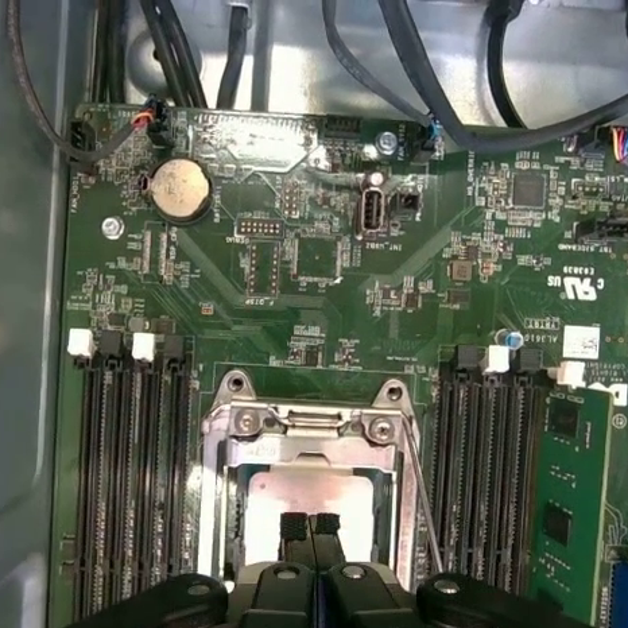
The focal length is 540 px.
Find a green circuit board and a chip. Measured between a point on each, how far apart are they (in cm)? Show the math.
Green circuit board: at (279, 289), depth ≈ 18.8 cm
Chip: at (528, 185), depth ≈ 18.9 cm
Offset across the image ≈ 9.6 cm
Depth offset = 18.9 - 18.8 = 0.1 cm
Straight-line distance = sqrt(offset across the image^2 + depth offset^2) = sqrt(9.6^2 + 0.1^2) = 9.6 cm
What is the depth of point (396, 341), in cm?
18.9
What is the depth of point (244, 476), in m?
0.184
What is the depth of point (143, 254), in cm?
18.8
